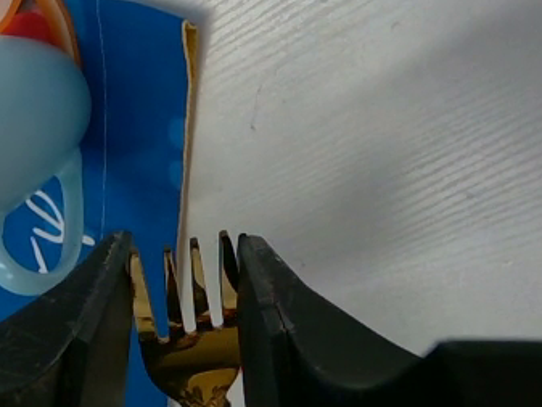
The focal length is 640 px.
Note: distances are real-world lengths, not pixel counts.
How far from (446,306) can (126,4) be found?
0.191 metres

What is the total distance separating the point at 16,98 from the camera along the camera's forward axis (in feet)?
0.783

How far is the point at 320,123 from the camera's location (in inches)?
10.73

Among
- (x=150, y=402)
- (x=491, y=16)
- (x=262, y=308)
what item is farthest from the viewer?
(x=150, y=402)

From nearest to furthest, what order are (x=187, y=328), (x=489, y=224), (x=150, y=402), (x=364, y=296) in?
1. (x=187, y=328)
2. (x=489, y=224)
3. (x=364, y=296)
4. (x=150, y=402)

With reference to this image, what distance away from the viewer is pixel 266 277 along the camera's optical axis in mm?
113

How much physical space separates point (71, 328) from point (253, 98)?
202 mm

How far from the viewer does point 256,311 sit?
10.2 cm

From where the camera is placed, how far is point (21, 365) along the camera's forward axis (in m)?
0.071

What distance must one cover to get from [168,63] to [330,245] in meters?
0.109

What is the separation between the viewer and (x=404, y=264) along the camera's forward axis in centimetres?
28.8

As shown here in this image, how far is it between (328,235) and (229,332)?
0.460 ft

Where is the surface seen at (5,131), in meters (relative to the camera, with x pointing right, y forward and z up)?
(-0.100, 0.227, 0.027)

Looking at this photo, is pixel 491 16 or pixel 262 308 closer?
pixel 262 308

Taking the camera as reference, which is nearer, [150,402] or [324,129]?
[324,129]

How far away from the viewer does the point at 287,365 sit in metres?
0.078

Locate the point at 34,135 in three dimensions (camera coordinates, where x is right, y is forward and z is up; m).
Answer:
(-0.096, 0.246, 0.027)

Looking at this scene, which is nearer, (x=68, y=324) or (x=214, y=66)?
(x=68, y=324)

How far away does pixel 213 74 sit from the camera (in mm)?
277

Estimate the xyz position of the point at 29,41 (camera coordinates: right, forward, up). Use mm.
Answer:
(-111, 277, 75)

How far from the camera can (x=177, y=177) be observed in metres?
0.300

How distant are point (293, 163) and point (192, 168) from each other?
5.0 cm

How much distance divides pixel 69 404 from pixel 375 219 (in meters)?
0.225
